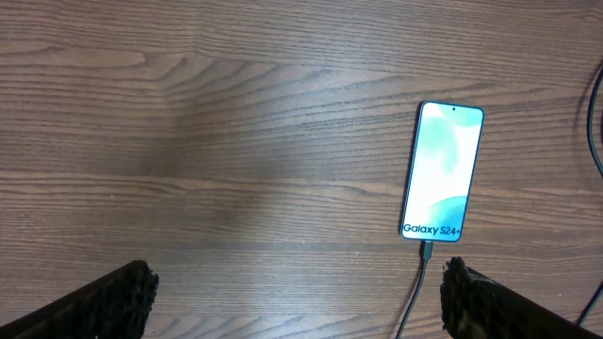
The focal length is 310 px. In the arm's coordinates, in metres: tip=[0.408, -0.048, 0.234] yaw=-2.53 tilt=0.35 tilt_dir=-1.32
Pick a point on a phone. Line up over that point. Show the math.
Phone: at (448, 122)
Spot straight below the gripper: (272, 173)
Offset right in the picture ≈ 0.192 m
Offset up in the picture ≈ 0.057 m
Picture right, in the arm's axes = (cos(yaw), sin(yaw)) = (cos(-2.53), sin(-2.53)) = (-0.819, -0.574)
Picture up, in the arm's axes = (-sin(yaw), cos(yaw)) = (0.574, -0.819)
Move = offset right × picture right + offset up × picture up = 0.192 × (-0.819, -0.574) + 0.057 × (0.574, -0.819) = (-0.125, -0.157) m
Goal = tip + move = (0.408, -0.048) + (-0.125, -0.157) = (0.283, -0.205) m
Distance to move = √((-0.125)² + (-0.157)²) = 0.201 m
Lined up to begin with (within 0.02 m)? 0.201 ≥ 0.02, so no
